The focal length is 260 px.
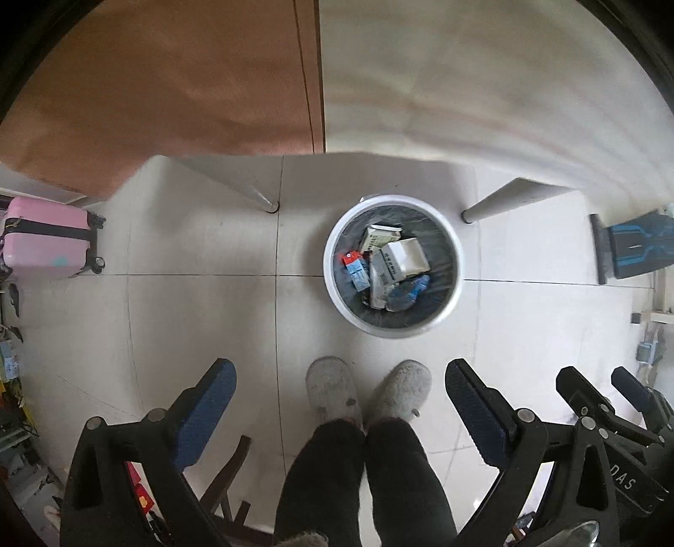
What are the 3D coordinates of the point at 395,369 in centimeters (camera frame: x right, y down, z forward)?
(15.9, 24.2, 70.8)

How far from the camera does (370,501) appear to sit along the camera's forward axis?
720 mm

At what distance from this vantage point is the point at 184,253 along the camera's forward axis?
0.708 meters

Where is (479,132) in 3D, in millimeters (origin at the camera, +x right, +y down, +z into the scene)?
(121, -134, 171)

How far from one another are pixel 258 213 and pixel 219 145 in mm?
525

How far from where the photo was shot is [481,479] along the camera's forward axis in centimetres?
71.8

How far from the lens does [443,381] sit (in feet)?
2.330

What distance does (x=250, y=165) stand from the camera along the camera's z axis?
0.707 metres

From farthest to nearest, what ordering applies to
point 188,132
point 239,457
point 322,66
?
1. point 239,457
2. point 188,132
3. point 322,66

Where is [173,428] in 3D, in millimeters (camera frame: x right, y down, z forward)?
(-55, 47, 61)

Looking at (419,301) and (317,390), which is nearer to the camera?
(419,301)

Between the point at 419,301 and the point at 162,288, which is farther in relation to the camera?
the point at 162,288

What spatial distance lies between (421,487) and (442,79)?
55.7cm

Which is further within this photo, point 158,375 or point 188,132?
point 158,375

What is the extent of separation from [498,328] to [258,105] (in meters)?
0.834

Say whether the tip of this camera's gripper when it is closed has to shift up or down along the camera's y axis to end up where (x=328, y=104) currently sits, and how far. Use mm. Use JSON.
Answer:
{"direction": "up", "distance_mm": 171}

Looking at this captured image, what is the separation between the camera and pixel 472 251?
69.9 cm

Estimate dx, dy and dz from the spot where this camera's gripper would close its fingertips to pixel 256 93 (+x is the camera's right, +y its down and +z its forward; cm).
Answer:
(-6.0, -17.2, 0.7)

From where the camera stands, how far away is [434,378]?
0.711 metres

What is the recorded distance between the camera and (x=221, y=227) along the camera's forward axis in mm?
708

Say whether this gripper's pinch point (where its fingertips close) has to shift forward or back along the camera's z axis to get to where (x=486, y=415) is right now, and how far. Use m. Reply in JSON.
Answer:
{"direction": "back", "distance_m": 0.059}

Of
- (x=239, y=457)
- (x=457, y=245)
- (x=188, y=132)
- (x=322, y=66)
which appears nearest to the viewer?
(x=322, y=66)

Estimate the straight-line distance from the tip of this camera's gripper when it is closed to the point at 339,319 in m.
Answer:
0.584

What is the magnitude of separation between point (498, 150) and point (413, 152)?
90 millimetres

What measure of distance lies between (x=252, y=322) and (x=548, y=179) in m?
0.752

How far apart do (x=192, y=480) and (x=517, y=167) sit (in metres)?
1.378

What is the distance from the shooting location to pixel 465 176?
0.692 meters
